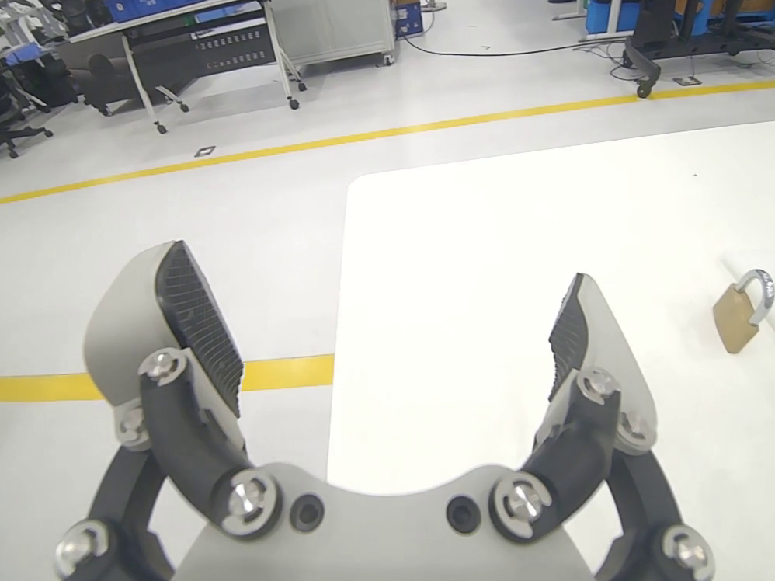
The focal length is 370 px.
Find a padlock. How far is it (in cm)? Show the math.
Pixel: (736, 321)
Edges: (724, 293), (760, 322)
Size in pixels = √((760 − 724)² + (322 − 293)²) = 46 px
Real size ≈ 3.2 cm
Depth = focal length × real size ÷ size in pixels = 370 × 3.2 ÷ 46 = 25.7 cm
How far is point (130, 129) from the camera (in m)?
2.98
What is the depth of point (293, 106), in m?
2.62
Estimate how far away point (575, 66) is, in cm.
236.0
